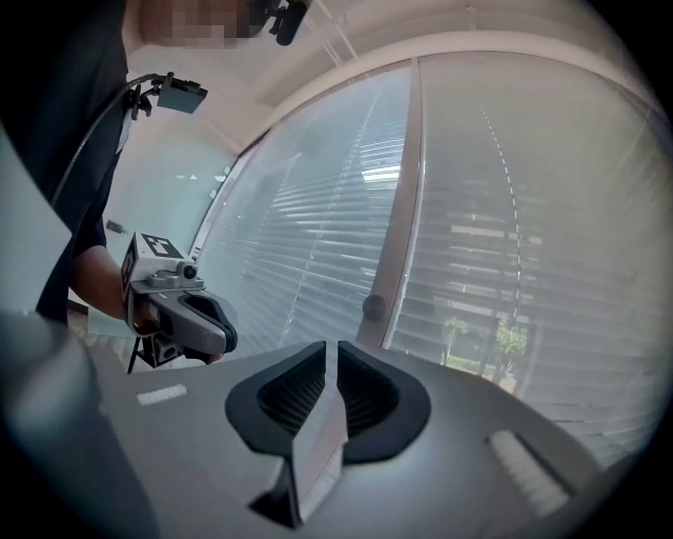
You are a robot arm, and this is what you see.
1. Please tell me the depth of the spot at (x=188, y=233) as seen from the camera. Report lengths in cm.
122.2 cm
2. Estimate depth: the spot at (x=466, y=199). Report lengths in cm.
17.0 cm
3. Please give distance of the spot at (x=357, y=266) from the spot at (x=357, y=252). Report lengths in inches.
1.0 in
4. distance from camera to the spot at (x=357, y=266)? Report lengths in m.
0.253 m
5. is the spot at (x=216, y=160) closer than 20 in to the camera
No
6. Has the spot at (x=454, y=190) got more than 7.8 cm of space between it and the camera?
Yes
